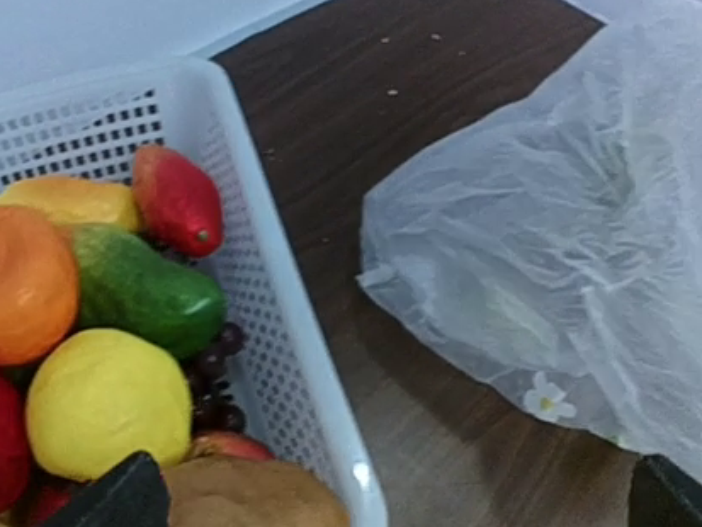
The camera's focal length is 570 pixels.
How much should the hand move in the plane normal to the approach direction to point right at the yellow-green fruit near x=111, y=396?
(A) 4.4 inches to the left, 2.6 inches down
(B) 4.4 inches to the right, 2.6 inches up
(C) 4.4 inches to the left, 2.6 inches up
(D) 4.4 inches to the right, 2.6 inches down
A

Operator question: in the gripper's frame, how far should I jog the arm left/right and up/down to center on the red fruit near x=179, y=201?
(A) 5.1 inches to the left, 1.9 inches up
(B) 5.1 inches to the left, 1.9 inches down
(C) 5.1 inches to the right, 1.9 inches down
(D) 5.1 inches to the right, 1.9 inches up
B

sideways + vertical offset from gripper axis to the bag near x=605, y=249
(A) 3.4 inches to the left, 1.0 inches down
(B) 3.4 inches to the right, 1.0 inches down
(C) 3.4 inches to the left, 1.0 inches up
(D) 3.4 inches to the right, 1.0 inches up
B

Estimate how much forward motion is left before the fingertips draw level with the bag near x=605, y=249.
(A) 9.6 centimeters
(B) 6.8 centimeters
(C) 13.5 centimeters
C

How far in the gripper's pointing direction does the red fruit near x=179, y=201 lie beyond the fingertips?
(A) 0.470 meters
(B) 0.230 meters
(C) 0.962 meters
B

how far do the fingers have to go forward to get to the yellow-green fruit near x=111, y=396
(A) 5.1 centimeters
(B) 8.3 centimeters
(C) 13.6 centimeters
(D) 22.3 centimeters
B

